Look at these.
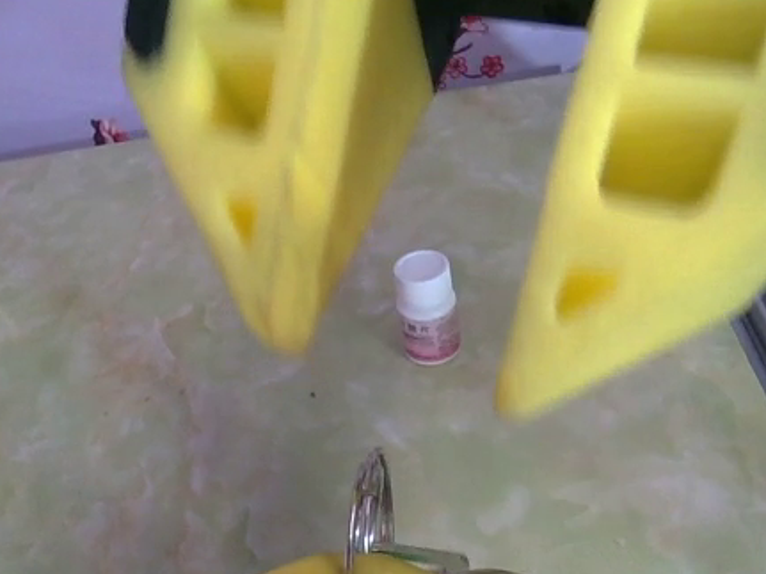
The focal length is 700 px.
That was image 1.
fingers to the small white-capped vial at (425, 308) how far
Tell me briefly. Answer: Around 23.2cm to the small white-capped vial at (425, 308).
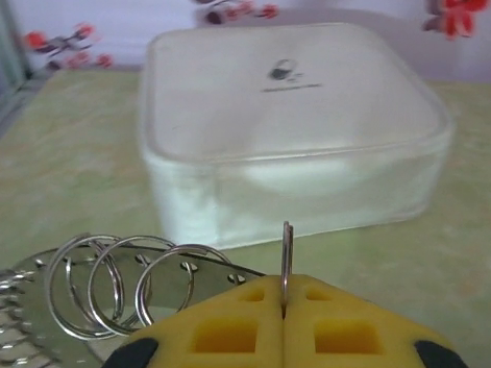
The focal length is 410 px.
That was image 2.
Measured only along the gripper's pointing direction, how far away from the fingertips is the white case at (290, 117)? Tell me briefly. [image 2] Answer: Estimated 22.9cm.
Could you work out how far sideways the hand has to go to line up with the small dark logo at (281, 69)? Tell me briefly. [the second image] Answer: Probably 0.5cm left.
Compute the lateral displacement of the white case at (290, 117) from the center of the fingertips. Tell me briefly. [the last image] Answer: 0.3cm right, roughly.
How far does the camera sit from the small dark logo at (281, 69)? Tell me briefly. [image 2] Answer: Maybe 38.9cm.
